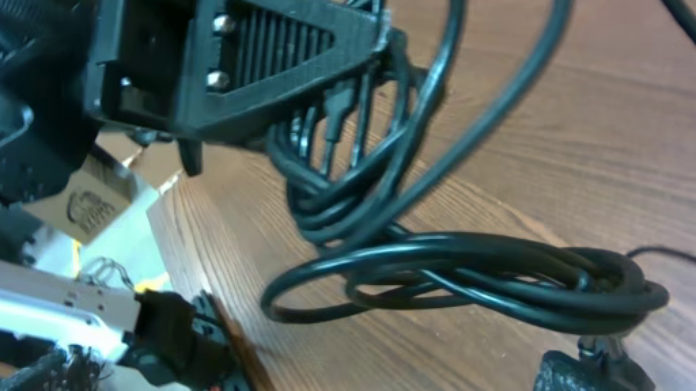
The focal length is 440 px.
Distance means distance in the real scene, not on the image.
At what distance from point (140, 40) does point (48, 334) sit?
38.2 cm

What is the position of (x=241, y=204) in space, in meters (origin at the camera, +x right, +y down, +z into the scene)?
(-0.197, 0.016, 0.801)

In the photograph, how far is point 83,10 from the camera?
0.693ft

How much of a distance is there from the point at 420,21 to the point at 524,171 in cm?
45.8

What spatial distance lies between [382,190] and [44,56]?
0.680 feet

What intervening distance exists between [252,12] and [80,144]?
15.5 cm

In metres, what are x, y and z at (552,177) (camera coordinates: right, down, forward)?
(0.229, -0.020, 0.510)

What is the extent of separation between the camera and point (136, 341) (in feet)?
1.45

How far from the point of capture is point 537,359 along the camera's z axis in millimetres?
401

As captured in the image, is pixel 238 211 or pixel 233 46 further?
pixel 238 211

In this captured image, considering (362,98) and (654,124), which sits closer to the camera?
(362,98)

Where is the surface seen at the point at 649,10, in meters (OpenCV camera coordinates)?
(0.385, -0.238, 0.592)

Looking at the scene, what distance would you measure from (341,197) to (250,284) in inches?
22.20

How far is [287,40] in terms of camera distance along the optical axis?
161 millimetres

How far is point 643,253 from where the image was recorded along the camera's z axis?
414mm

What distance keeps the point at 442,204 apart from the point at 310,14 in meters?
0.44

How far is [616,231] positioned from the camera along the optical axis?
1.436ft

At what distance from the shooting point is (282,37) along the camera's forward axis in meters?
0.16

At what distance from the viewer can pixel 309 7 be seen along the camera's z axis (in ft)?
0.50

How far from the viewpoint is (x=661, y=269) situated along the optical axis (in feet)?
1.31

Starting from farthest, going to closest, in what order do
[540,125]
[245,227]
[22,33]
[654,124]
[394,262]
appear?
[245,227] > [540,125] > [654,124] > [22,33] > [394,262]

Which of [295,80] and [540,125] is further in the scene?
[540,125]

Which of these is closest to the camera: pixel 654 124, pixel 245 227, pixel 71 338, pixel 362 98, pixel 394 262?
pixel 394 262
